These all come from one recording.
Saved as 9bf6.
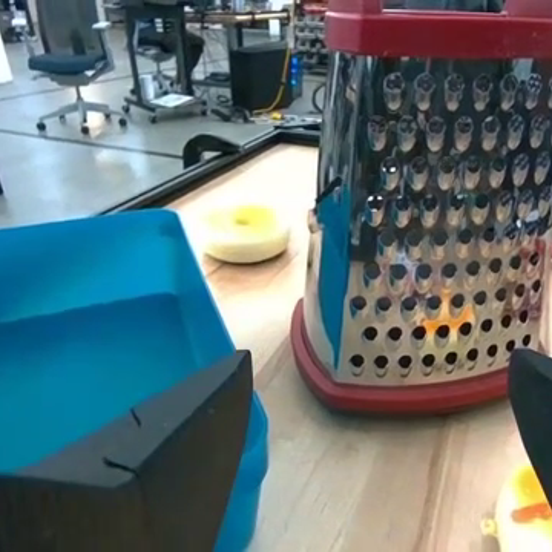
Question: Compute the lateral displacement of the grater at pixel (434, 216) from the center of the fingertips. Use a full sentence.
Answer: Seen from the wrist camera, the grater at pixel (434, 216) is offset from the fingertips by 35 millimeters to the right.

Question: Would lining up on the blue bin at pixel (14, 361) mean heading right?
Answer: No

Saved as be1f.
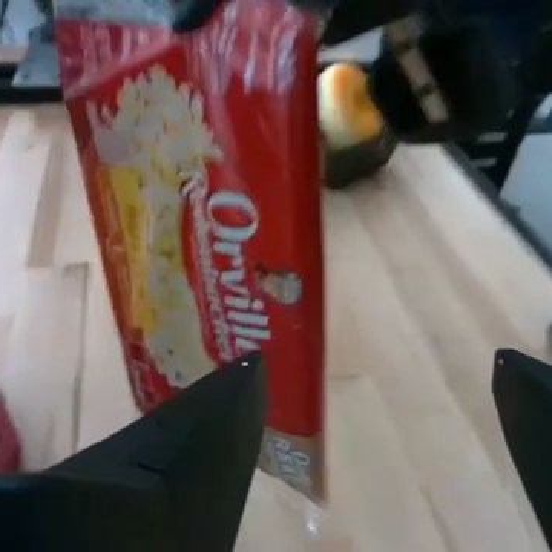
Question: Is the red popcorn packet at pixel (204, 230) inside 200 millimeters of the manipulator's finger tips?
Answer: Yes

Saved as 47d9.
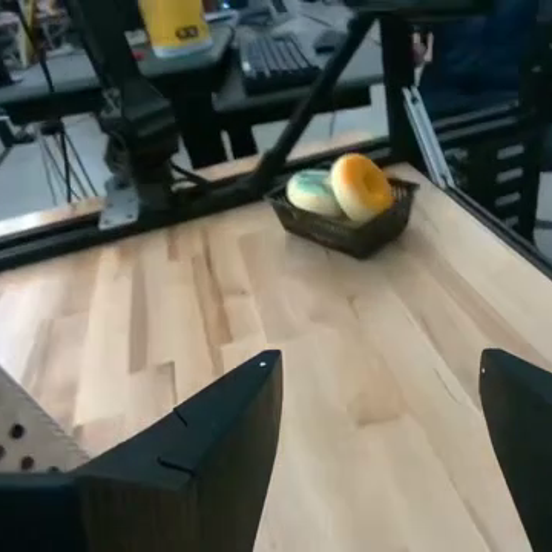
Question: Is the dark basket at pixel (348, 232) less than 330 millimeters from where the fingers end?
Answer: No

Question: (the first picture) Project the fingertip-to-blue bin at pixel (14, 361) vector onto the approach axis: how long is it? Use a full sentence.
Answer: Measured along the approach axis, the fingertips are short of the blue bin at pixel (14, 361) by 181 millimeters.

